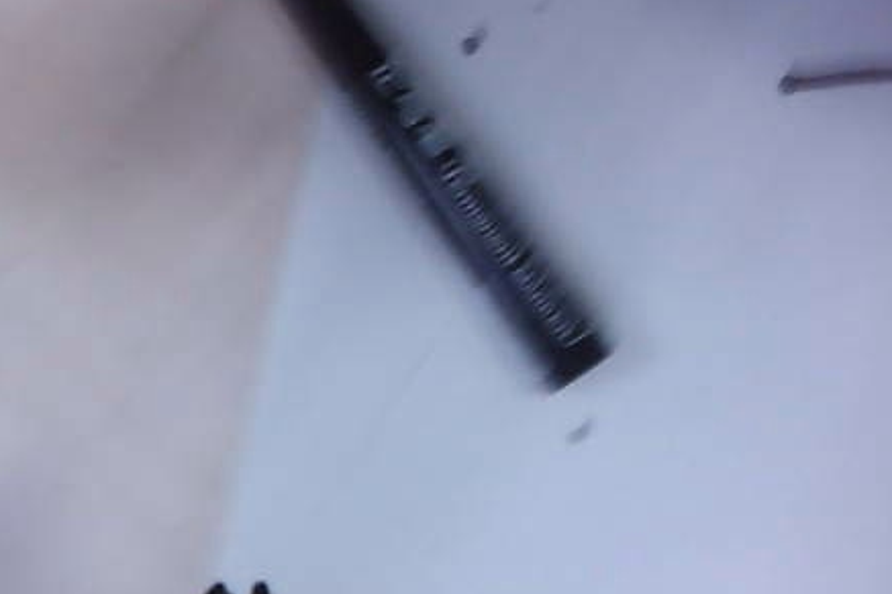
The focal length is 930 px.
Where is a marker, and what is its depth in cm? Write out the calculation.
Position in the image: (435, 162)
Endpoints: (406, 182), (461, 143)
Apparent size = √((461 − 406)² + (182 − 143)²) = 67 px
Real size ≈ 1.7 cm
Depth = focal length × real size ÷ apparent size = 930 × 1.7 ÷ 67 = 23.6 cm
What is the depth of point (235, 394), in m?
0.234
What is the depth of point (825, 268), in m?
0.235
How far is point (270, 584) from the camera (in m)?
0.221
